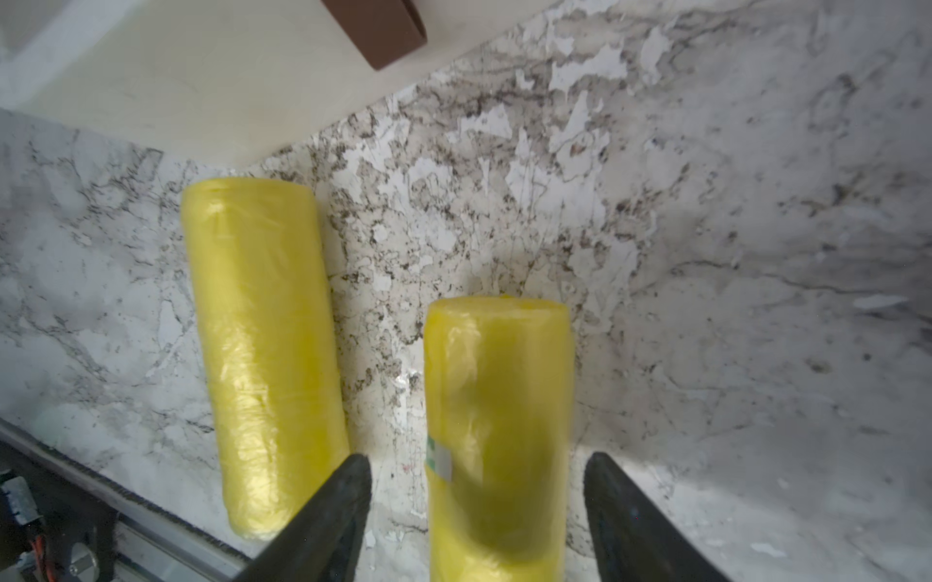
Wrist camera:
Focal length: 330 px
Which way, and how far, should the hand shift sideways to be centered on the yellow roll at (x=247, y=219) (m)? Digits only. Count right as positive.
-0.086
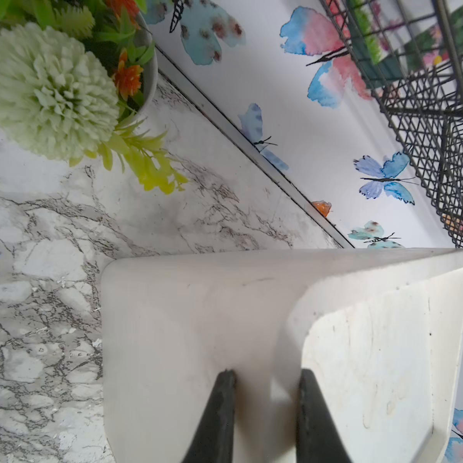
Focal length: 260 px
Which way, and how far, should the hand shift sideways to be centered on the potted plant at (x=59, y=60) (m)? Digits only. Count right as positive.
-0.100
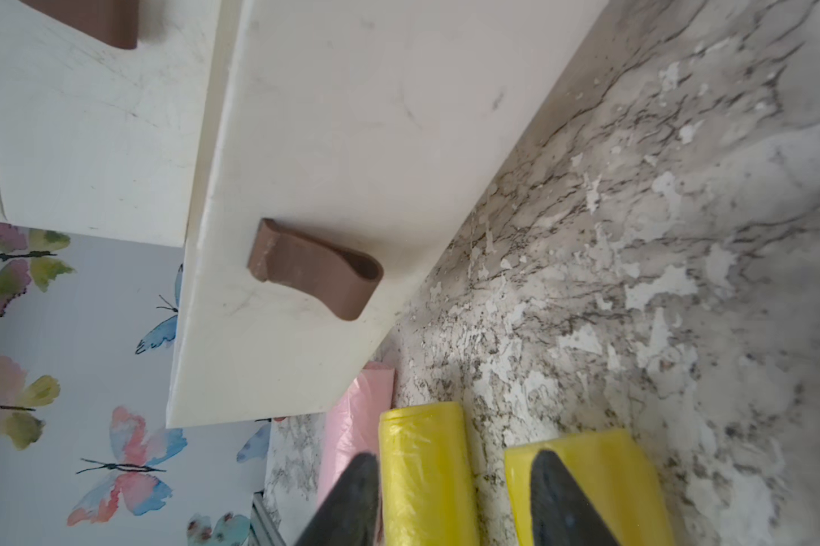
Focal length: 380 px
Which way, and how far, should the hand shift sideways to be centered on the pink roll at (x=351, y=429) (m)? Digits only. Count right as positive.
-0.068
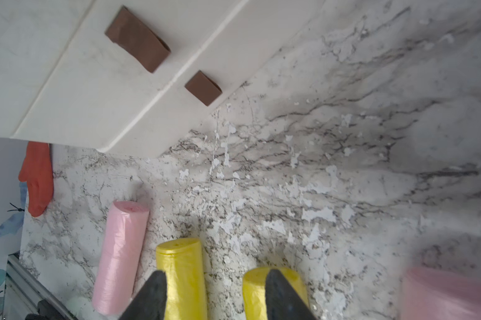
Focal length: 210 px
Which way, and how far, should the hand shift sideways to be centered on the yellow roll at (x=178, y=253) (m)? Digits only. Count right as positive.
-0.033
